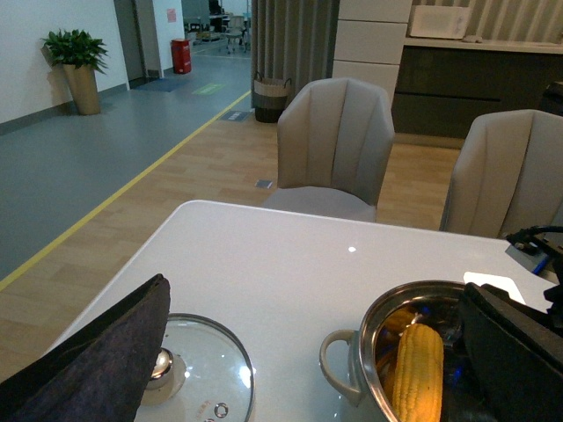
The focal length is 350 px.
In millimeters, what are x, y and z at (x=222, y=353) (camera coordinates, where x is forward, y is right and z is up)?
(489, -82, -192)

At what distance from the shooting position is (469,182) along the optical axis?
1.093 meters

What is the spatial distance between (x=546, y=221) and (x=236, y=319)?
42.86 inches

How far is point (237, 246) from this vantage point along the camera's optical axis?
724mm

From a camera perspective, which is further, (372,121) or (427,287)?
(372,121)

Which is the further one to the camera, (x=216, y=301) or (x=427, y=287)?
(x=216, y=301)

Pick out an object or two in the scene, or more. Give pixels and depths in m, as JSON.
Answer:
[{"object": "pot", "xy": [369, 338], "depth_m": 0.358}, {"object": "corn", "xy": [418, 374], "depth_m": 0.347}, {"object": "lid", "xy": [207, 369], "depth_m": 0.465}]

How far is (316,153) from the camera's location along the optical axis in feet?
5.168

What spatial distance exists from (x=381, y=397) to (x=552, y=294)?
20.0 centimetres

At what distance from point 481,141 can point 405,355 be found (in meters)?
0.941

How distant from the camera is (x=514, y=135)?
1.088 meters

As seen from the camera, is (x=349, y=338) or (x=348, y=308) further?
(x=348, y=308)

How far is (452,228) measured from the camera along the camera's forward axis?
3.767ft

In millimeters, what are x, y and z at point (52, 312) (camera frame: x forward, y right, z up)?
(1524, -1001, -421)

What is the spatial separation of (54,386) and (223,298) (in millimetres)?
551

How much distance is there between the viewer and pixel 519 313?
8.5 cm

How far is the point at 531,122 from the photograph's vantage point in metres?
1.083

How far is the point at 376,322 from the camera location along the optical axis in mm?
375
